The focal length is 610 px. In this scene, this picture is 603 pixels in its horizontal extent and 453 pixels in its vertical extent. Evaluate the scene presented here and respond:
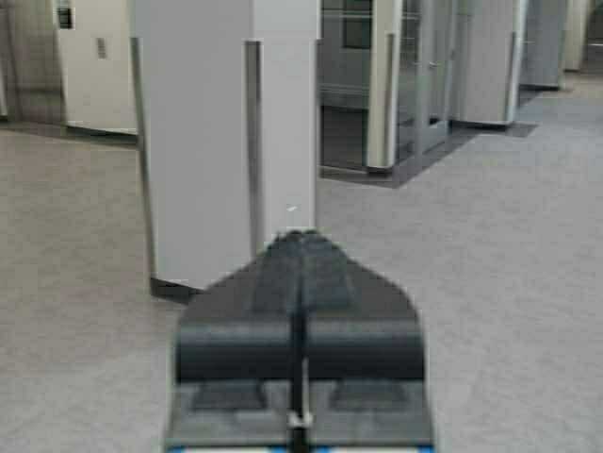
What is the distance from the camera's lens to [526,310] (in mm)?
2728

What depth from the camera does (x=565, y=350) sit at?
2.401 meters

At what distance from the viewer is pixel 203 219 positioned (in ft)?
8.384

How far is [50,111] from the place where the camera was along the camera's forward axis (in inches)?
288.61

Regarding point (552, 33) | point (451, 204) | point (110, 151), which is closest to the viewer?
point (451, 204)

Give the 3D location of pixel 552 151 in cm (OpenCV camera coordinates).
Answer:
(224.7, -61.6, 598.6)

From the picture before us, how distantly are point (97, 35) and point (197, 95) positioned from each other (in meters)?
4.602

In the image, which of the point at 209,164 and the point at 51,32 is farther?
the point at 51,32

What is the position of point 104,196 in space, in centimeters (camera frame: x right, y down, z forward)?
(-156.2, -12.6, 439.2)

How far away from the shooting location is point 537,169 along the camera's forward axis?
17.165 ft

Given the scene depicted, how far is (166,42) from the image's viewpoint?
2.403 m

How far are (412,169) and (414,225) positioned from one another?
145.9cm

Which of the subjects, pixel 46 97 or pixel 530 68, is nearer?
pixel 46 97

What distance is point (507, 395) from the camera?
2109mm

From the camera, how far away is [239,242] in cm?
249.5

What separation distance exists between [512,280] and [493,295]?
0.747 ft

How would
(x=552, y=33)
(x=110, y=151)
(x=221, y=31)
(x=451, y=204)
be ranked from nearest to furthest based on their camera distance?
(x=221, y=31) → (x=451, y=204) → (x=110, y=151) → (x=552, y=33)

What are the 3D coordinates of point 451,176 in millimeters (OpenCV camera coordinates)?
(1051, -313, 5011)

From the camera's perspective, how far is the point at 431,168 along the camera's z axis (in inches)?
206.11

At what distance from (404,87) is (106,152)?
2865 millimetres

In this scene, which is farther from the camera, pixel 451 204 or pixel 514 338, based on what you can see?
pixel 451 204

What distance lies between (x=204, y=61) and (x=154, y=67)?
25.8 cm

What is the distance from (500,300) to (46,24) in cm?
628.1
